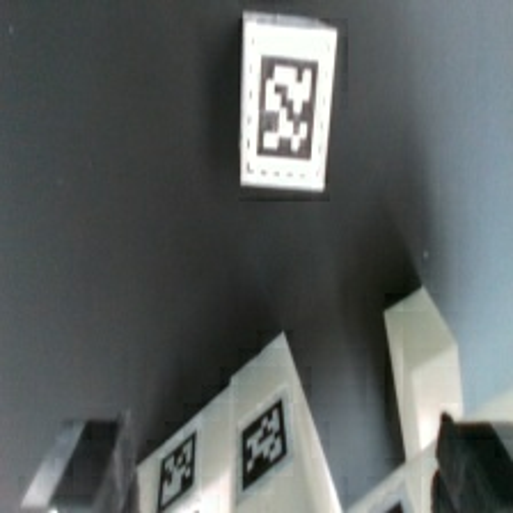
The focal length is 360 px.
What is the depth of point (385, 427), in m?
0.200
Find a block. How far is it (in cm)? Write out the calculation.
Location: (287, 60)
Edges: (240, 101), (330, 104)
Size in pixels = √((330 − 240)² + (104 − 101)²) = 90 px
Physical size ≈ 3.1 cm
Depth = focal length × physical size / size in pixels = 360 × 3.1 / 90 = 12.4 cm
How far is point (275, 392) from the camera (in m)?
0.162
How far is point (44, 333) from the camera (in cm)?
17.2
